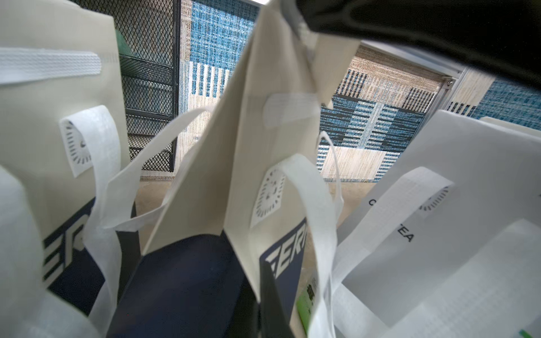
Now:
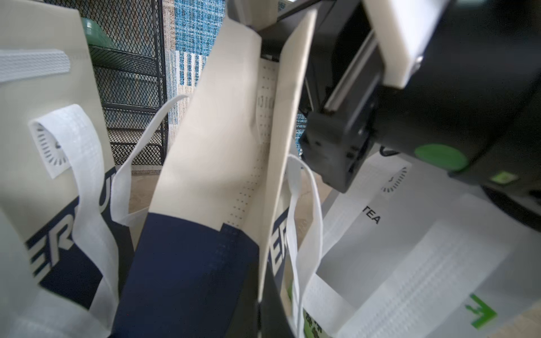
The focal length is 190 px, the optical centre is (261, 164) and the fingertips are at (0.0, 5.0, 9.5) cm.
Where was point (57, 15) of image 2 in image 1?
[94, 19]
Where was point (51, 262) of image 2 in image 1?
[65, 263]
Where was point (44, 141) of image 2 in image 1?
[71, 139]
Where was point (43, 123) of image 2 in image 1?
[73, 121]
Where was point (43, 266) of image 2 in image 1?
[56, 267]
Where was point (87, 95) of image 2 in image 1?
[113, 97]
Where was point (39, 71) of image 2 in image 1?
[73, 71]
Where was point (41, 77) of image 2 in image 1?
[75, 77]
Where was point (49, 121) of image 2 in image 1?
[78, 120]
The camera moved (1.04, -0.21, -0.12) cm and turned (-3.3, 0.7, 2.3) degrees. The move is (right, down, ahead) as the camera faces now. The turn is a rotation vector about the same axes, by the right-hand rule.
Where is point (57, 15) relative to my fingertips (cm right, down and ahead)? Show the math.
Same point in image 1: (94, 19)
Lens distortion: small
Without the rotation = (94, 19) rotated by (3.3, -0.7, -2.3) degrees = (76, 6)
Disparity in x = 76 - 57 = 19 px
Pixels from centre = 76 - 261 = -185 px
Depth = (focal length * move right - pixels from centre * move ahead) / disparity = (190 * 1.04 - (-185) * (-0.12)) / 19 = (197.6 - 22.2) / 19 = 175.4 / 19 = 9.2 cm
Right of the camera: about -9.9 cm
Down from the camera: about -6.9 cm
Offset = (right, down, depth) - fingertips = (-9.9, -6.9, 9.2) - (0.0, 5.0, 9.5) = (-9.9, -11.9, -0.3) cm
Between the fingers? no
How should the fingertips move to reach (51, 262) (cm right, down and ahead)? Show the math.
Same point in image 1: (65, 263)
Lens distortion: small
Without the rotation = (65, 263) rotated by (3.3, -0.7, -2.3) degrees = (70, 258)
Disparity in x = 70 - 51 = 19 px
Pixels from centre = 70 - 261 = -191 px
Depth = (focal length * move right - pixels from centre * move ahead) / disparity = (190 * 1.04 - (-191) * (-0.12)) / 19 = (197.6 - 22.92) / 19 = 174.68 / 19 = 9.2 cm
Right of the camera: about -10.2 cm
Down from the camera: about 4.5 cm
Offset = (right, down, depth) - fingertips = (-10.2, 4.5, 9.2) - (0.0, 5.0, 9.5) = (-10.2, -0.5, -0.3) cm
Between the fingers? no
